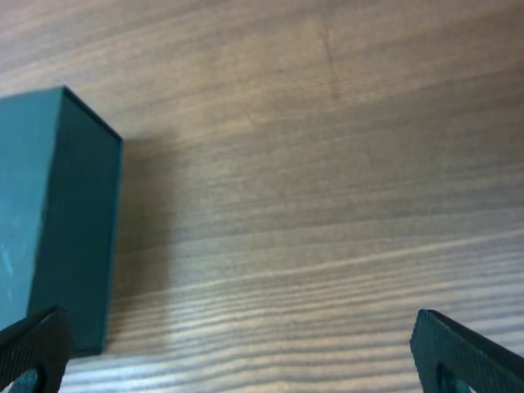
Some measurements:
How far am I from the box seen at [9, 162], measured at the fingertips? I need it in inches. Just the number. 8.6
